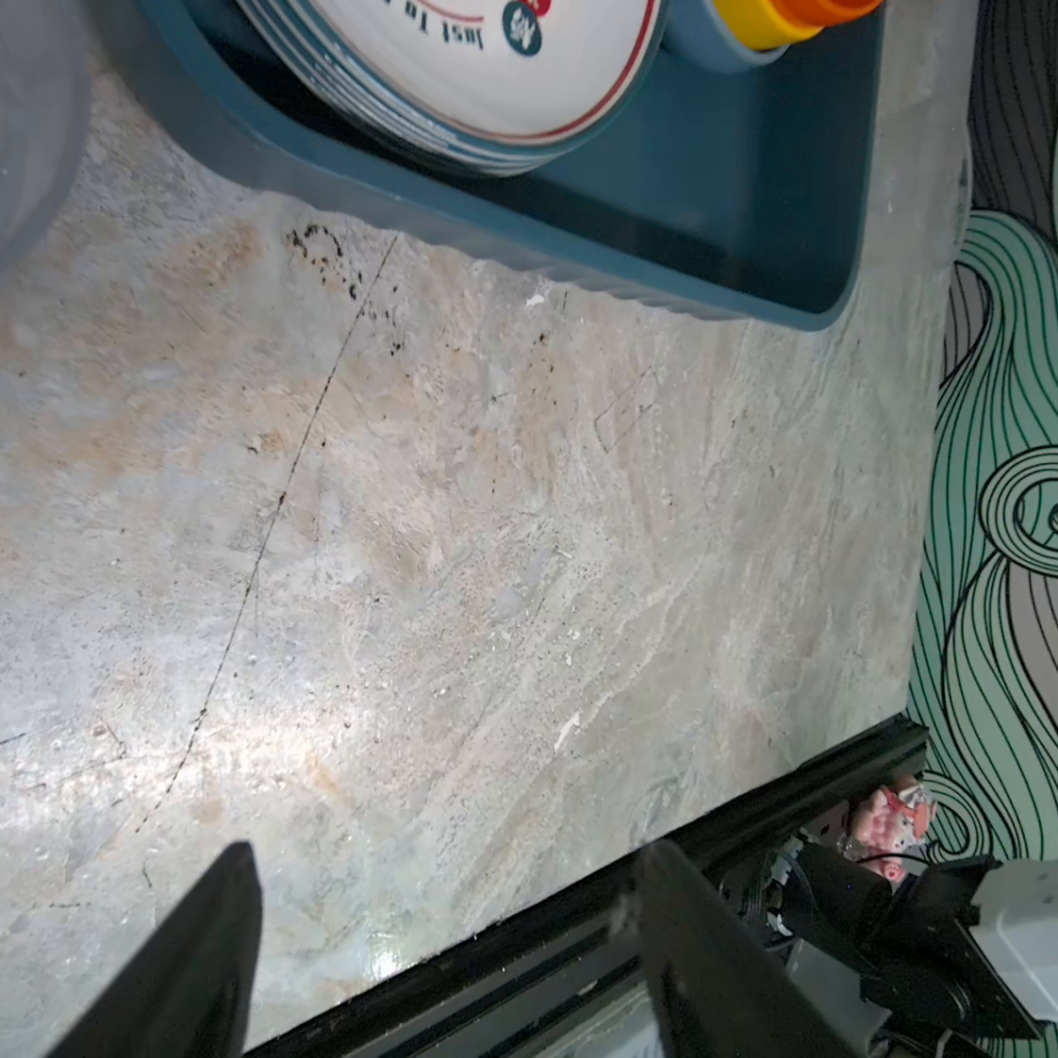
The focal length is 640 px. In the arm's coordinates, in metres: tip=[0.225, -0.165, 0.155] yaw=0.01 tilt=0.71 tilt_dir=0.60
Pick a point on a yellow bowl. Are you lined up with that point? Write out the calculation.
Yellow bowl: pixel (754, 18)
Going straight down, the gripper lands at: (182, 635)
Gap right in the picture ≈ 0.228 m
Gap up in the picture ≈ 0.231 m
Picture right, in the arm's axes = (cos(yaw), sin(yaw)) = (cos(0.01), sin(0.01)) = (1.000, 0.010)
Picture up, in the arm's axes = (-sin(yaw), cos(yaw)) = (-0.010, 1.000)
Move = gap right · picture right + gap up · picture up = 0.228 · (1.000, 0.010) + 0.231 · (-0.010, 1.000) = (0.226, 0.233) m
Target = tip + move = (0.225, -0.165) + (0.226, 0.233) = (0.451, 0.068) m
Distance to move = √(0.226² + 0.233²) = 0.325 m
Lined up (within 0.02 m)? 0.325 ≥ 0.02, so no
